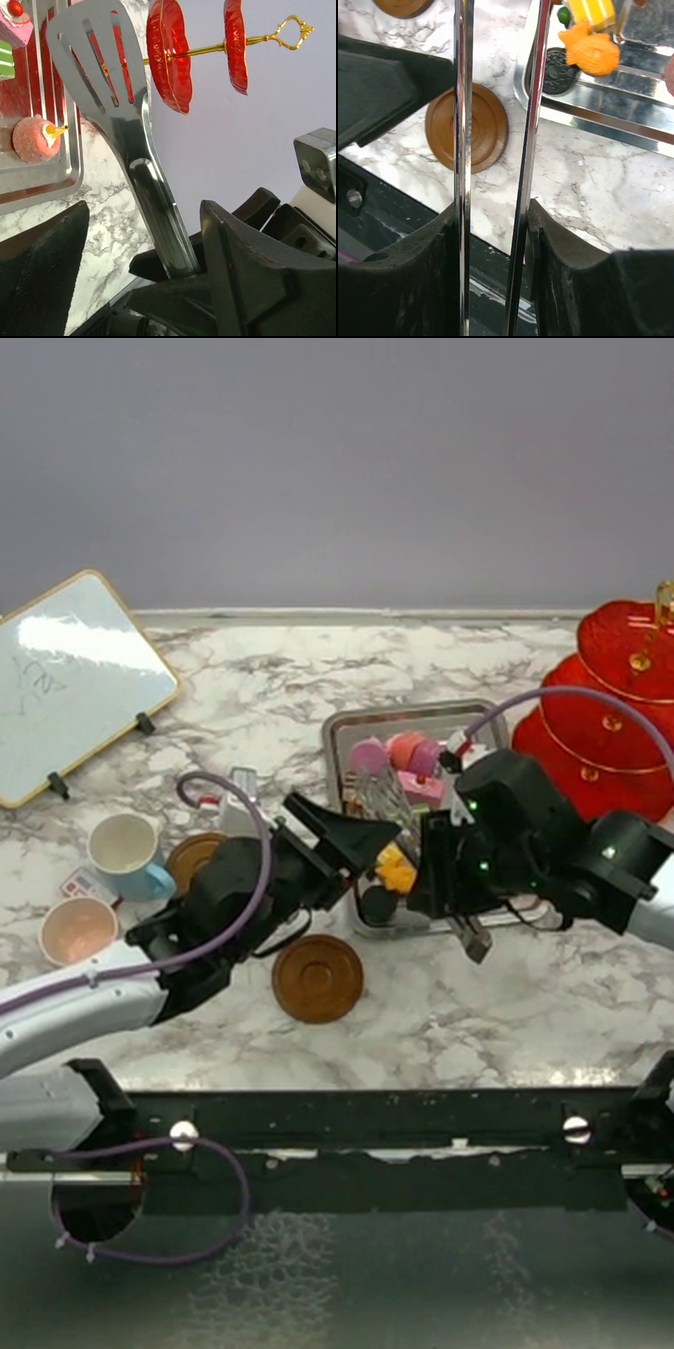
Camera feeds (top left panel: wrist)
- depth reading for the slotted spatula @ (99, 63): 13.6 cm
- point-to-point distance the surface at (269, 252)–the slotted spatula @ (99, 63): 11.5 cm
- depth at the surface at (34, 319): 8.0 cm
